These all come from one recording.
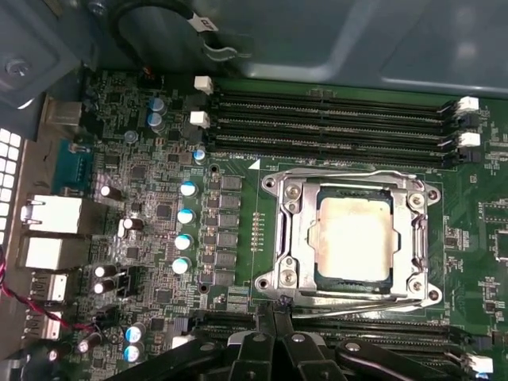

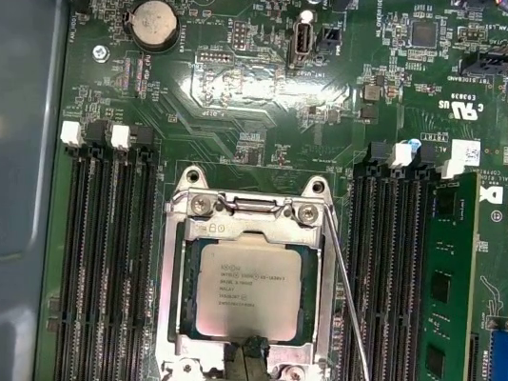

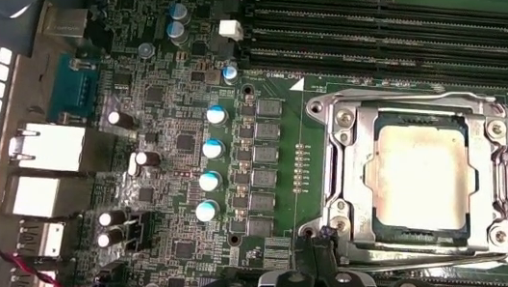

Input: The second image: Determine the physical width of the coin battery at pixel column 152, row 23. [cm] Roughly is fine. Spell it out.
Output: two centimetres
